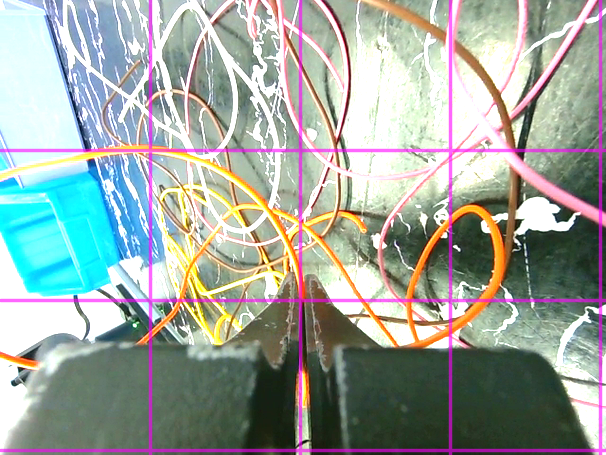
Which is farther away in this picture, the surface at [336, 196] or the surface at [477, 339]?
The surface at [336, 196].

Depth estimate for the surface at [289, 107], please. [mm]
137 mm.

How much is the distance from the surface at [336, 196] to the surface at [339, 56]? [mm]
50 mm.

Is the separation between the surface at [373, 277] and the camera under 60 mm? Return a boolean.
False

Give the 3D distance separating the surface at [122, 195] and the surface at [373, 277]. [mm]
328 mm.

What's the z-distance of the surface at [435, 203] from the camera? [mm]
116 mm.

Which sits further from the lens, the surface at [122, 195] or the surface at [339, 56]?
The surface at [122, 195].

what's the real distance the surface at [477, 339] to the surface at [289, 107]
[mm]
104 mm.

